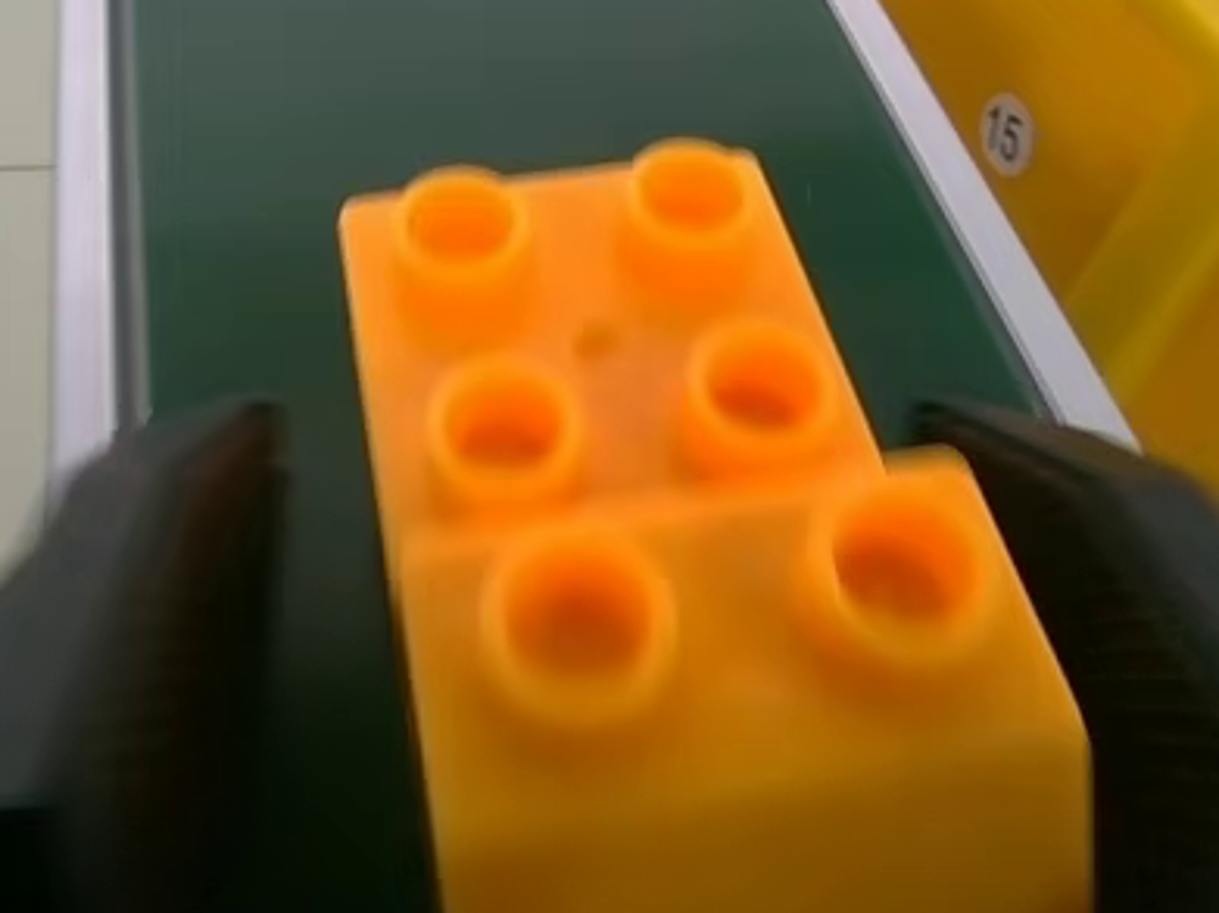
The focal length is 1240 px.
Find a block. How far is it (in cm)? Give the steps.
Pixel: (749, 721)
Edges: (411, 671), (1019, 584)
Apparent size = sqrt((1019 - 411)**2 + (671 - 584)**2) = 614 px
Actual size ~ 3.6 cm
Distance from the camera = focal length * actual size / apparent size = 1240 * 3.6 / 614 = 7.3 cm
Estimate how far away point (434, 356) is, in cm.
9.1
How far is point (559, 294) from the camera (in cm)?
9.4
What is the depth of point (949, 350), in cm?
11.5
